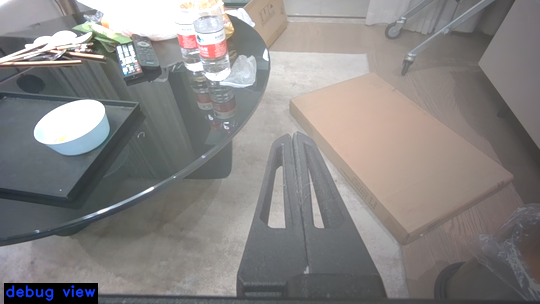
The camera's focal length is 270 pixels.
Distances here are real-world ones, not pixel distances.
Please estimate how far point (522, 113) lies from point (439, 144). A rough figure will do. about 41 centimeters
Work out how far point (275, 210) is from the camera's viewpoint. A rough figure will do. about 88 centimeters
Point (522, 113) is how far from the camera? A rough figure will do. about 107 centimeters
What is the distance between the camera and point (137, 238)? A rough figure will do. about 87 centimeters
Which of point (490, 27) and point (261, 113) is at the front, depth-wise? point (261, 113)
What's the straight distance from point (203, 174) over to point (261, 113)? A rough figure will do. about 41 centimeters
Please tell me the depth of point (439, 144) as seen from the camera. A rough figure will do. about 99 centimeters
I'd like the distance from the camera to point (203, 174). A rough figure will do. about 103 centimeters
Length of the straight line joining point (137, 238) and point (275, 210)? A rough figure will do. about 45 centimeters
